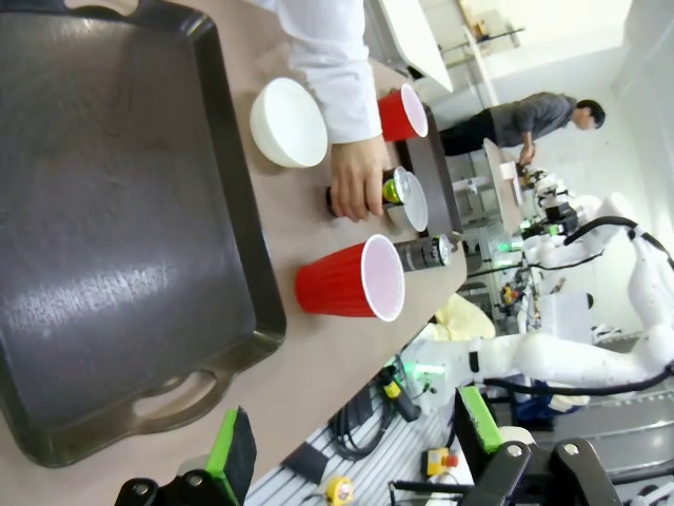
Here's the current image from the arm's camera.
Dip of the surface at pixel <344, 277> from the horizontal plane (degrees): 79°
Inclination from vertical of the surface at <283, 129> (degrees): 88°
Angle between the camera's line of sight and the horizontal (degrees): 33°
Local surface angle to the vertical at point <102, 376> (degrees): 89°
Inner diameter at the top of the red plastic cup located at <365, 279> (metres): 0.087 m
